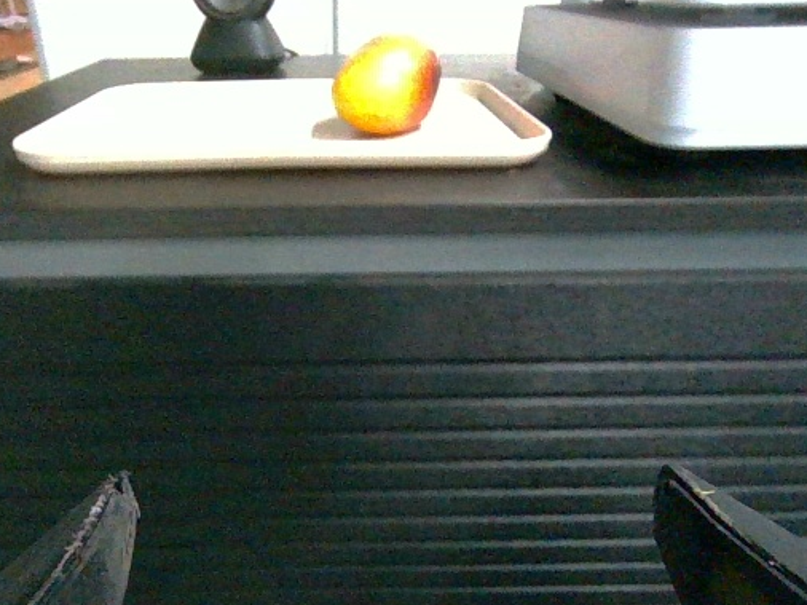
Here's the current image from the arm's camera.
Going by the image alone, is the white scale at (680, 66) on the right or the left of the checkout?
Right
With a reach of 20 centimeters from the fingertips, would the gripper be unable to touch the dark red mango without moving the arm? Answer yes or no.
Yes
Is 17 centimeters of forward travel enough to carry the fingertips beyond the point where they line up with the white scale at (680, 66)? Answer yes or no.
No
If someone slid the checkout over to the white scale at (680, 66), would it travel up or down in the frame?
Up
